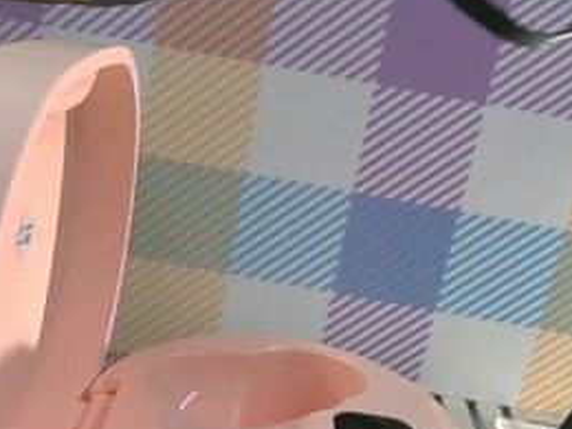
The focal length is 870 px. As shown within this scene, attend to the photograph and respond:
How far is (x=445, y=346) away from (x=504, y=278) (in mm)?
76

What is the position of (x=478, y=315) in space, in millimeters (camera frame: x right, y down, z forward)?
(160, 85, 723)

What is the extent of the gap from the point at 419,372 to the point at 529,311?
0.105 m

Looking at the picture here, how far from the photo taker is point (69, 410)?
0.276ft

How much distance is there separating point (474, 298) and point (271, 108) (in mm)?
229

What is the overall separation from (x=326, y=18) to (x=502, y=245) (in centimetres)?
23.1

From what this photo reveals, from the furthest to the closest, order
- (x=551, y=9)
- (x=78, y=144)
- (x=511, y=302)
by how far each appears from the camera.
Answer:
1. (x=511, y=302)
2. (x=551, y=9)
3. (x=78, y=144)

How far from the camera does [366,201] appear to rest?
69.9 cm

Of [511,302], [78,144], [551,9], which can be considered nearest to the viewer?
[78,144]

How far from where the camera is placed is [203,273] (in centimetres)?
72.0

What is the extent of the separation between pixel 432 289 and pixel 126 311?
0.258 meters

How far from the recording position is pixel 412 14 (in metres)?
0.659

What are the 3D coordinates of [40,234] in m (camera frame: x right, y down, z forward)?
(-0.024, 0.002, 0.086)

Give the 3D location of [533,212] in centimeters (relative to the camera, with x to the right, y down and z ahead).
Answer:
(19.8, -0.1, 69.9)

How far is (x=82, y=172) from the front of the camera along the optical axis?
9.0 centimetres

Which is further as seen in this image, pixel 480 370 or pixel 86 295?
pixel 480 370

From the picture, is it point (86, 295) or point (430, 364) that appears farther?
point (430, 364)

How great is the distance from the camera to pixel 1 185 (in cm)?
5.4

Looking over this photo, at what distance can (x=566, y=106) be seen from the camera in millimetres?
675

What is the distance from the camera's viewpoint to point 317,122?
26.90 inches

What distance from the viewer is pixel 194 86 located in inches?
26.71

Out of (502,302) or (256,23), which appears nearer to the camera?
(256,23)

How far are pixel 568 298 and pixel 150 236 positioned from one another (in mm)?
349
